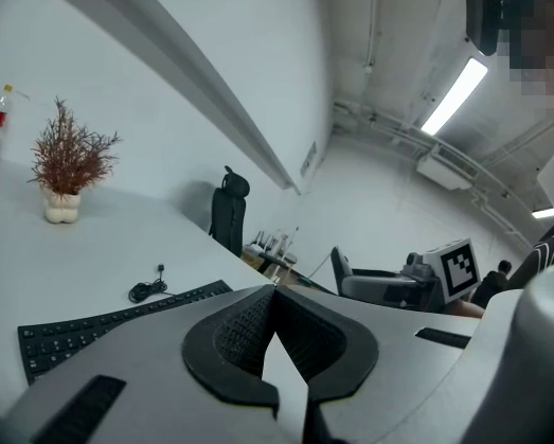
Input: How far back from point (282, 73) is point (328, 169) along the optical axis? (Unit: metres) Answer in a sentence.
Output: In this image, point (328, 169) is behind point (282, 73) by roughly 2.11 meters.
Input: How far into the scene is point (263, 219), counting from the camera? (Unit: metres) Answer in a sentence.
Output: Point (263, 219) sits 2.34 meters from the camera.
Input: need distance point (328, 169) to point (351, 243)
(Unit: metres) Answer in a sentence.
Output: Point (351, 243) lies at a distance from point (328, 169) of about 1.49 meters.
